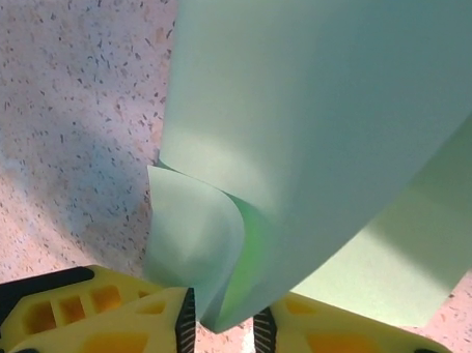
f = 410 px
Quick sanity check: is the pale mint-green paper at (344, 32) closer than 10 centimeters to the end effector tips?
Yes
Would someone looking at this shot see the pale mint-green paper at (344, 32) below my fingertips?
No
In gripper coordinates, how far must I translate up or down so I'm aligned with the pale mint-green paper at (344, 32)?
Up: 5.7 centimeters
